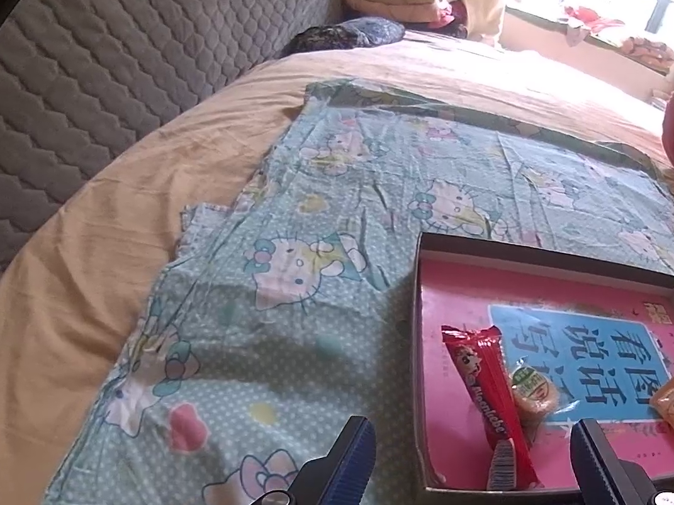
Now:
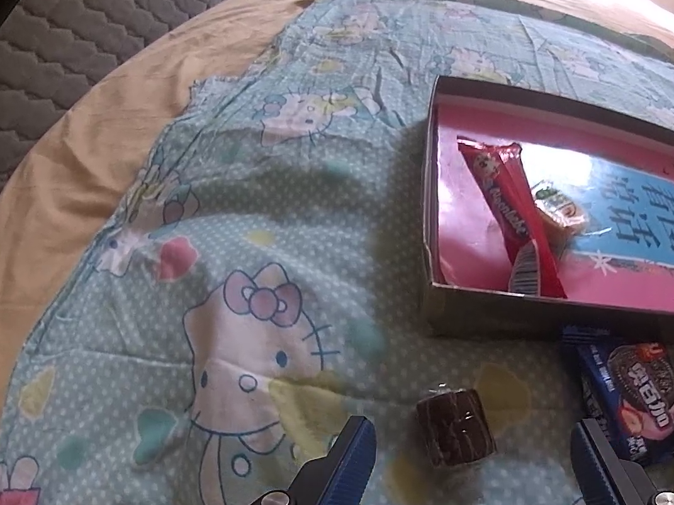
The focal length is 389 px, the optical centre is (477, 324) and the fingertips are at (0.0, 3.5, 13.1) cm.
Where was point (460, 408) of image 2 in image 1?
out of view
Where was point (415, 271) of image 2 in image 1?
[405, 454]
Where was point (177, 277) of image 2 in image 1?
[190, 450]
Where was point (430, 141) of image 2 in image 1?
[415, 315]
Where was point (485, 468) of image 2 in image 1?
out of view
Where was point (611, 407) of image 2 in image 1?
out of view
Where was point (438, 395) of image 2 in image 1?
out of view
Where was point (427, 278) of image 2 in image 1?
[420, 479]
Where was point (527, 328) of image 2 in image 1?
out of view
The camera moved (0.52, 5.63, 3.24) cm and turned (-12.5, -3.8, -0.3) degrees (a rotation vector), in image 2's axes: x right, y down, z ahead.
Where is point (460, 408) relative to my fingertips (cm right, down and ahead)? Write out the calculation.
Match in image 1: out of view, so can't triangulate
Depth by eye ≈ 14.5 cm
Right of the camera = (x − centre x) × depth / focal length = (460 − 477) × 14.5 / 389 = -0.6 cm
Down from the camera = (y − centre y) × depth / focal length = (408 − 324) × 14.5 / 389 = 3.1 cm
Offset = (right, down, depth) − fingertips = (-0.6, 3.1, 14.5) − (0.0, 3.5, 13.1) = (-0.6, -0.4, 1.4) cm
Would closing now pinch that exact spot? maybe
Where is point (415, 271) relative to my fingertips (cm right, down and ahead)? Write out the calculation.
Match in image 1: (405, 454)
Lens distortion: too large to triangulate
Depth by eye ≈ 20.7 cm
Right of the camera = (x − centre x) × depth / focal length = (415 − 477) × 20.7 / 389 = -3.3 cm
Down from the camera = (y − centre y) × depth / focal length = (271 − 324) × 20.7 / 389 = -2.8 cm
Offset = (right, down, depth) − fingertips = (-3.3, -2.8, 20.7) − (0.0, 3.5, 13.1) = (-3.3, -6.3, 7.6) cm
Would closing now pinch that exact spot? no
